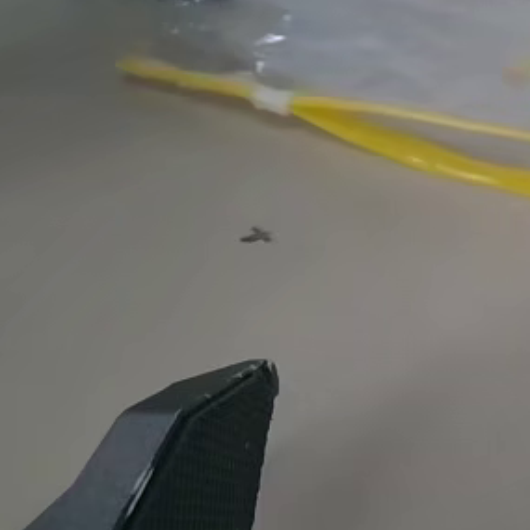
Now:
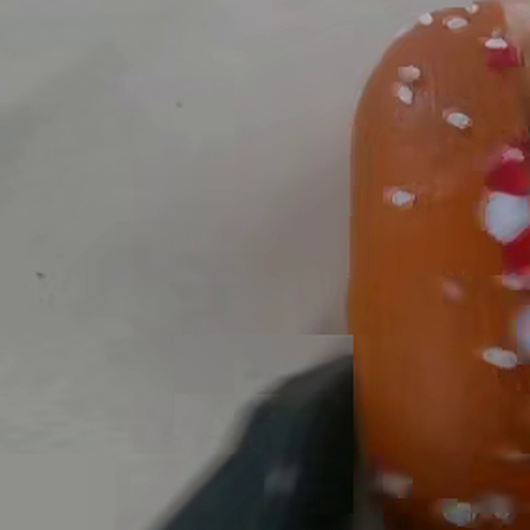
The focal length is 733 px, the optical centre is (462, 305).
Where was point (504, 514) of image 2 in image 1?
out of view
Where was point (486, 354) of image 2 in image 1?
out of view
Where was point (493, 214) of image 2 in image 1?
out of view
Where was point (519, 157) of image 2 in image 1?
out of view
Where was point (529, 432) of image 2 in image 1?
out of view
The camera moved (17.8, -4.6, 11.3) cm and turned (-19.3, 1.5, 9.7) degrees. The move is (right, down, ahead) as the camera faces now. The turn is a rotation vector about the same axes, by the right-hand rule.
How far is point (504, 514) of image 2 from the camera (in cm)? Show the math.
Same point in image 1: out of view, so can't triangulate
Depth ≈ 7.1 cm
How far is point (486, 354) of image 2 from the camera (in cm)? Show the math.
Same point in image 1: out of view, so can't triangulate
Depth ≈ 7.2 cm
